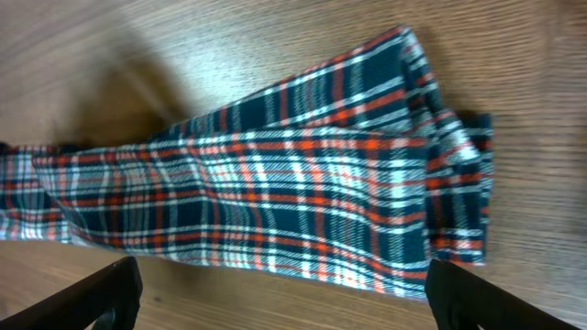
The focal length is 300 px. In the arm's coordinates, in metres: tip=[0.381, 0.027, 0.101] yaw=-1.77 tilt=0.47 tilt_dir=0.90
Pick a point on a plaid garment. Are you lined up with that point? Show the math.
Plaid garment: pixel (321, 183)
Going straight down, the gripper lands at: (348, 199)
Error right in the picture ≈ -0.017 m
Error up in the picture ≈ 0.006 m
Picture right, in the arm's axes = (cos(yaw), sin(yaw)) = (cos(-1.77), sin(-1.77)) = (-0.198, -0.980)
Picture up, in the arm's axes = (-sin(yaw), cos(yaw)) = (0.980, -0.198)
Move = error right * picture right + error up * picture up = -0.017 * (-0.198, -0.980) + 0.006 * (0.980, -0.198) = (0.009, 0.015) m
Goal = tip + move = (0.381, 0.027) + (0.009, 0.015) = (0.390, 0.042) m
Distance to move = sqrt(0.009^2 + 0.015^2) = 0.017 m
Lined up (within 0.02 m)? 0.017 < 0.02, so yes
